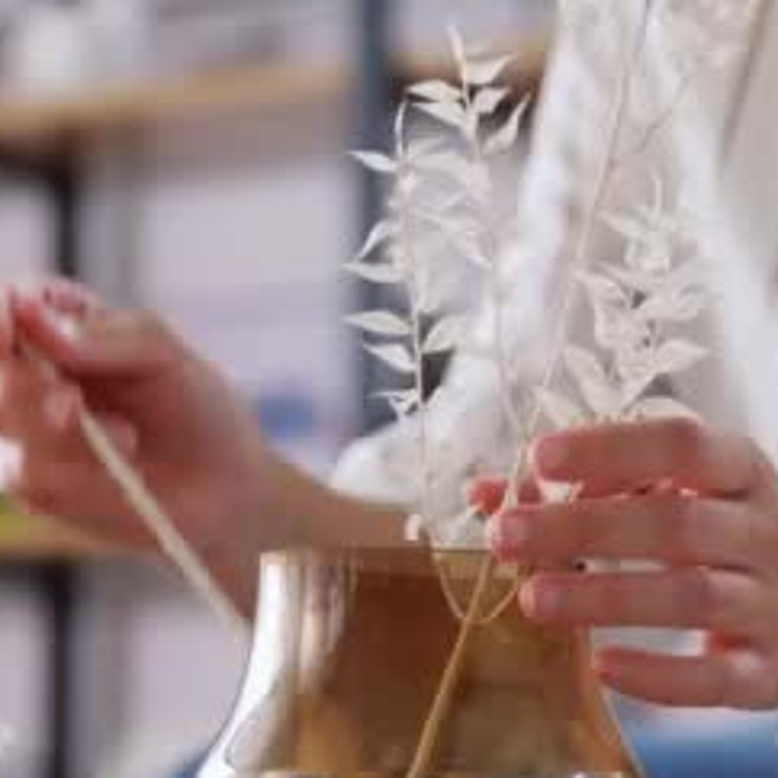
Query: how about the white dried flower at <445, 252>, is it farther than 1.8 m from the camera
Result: No.
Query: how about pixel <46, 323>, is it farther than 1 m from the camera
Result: Yes.
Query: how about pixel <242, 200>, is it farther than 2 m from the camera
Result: Yes.
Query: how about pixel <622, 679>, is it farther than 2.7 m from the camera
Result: No.
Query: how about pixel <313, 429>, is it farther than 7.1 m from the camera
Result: No.
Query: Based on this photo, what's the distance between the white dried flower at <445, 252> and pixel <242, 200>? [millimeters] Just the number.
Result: 2416
